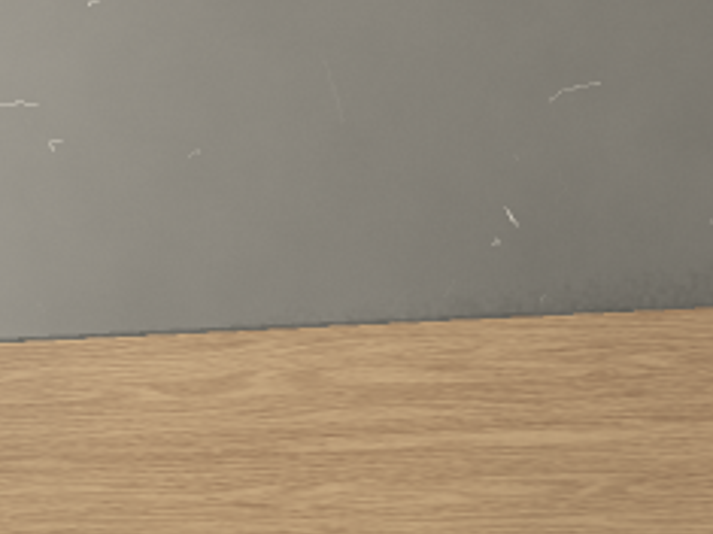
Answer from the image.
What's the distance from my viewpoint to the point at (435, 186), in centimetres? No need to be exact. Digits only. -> 28
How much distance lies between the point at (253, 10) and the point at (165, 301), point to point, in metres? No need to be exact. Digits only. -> 0.07
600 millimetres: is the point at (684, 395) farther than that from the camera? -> yes
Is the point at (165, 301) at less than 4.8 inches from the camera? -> no
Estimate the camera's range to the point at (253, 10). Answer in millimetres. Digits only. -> 268
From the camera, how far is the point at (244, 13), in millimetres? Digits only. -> 268
